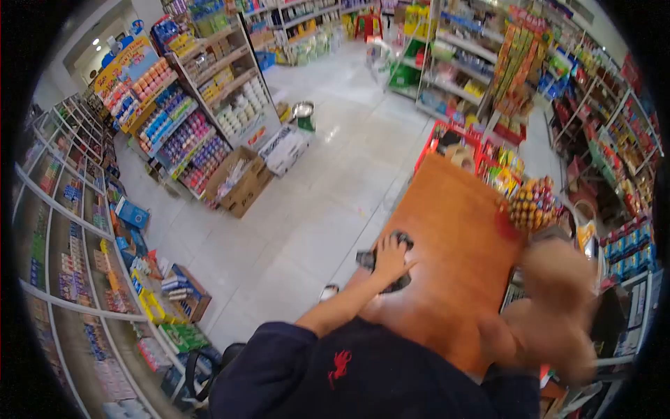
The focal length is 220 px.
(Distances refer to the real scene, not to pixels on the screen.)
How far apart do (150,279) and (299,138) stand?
1680 mm

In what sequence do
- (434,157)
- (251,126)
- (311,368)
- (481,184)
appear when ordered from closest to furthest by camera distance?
(311,368)
(481,184)
(434,157)
(251,126)

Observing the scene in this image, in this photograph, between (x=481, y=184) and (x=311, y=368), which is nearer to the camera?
(x=311, y=368)

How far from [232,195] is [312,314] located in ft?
3.81

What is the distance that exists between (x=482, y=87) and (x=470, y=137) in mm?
777

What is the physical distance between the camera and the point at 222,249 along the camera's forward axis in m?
1.41

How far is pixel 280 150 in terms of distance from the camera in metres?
1.56

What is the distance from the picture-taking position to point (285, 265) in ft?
4.43

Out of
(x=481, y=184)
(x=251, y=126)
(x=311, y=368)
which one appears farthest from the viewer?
(x=251, y=126)

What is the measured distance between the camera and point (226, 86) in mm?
1095

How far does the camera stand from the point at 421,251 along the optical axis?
1.820ft

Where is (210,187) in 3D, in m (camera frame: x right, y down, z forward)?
(-0.983, -0.180, 1.393)

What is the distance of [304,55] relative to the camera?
2.18 meters

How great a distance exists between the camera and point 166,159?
110.7cm

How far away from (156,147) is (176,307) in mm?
1081

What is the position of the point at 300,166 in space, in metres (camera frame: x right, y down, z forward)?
(-0.320, -0.351, 1.638)

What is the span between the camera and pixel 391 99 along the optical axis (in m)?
1.89

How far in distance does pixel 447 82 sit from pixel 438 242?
4.500 ft

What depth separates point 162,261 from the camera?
1416 millimetres

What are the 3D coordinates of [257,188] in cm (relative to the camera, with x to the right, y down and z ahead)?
(-63.0, -17.5, 152.1)

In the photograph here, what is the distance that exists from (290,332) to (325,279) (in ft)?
3.47
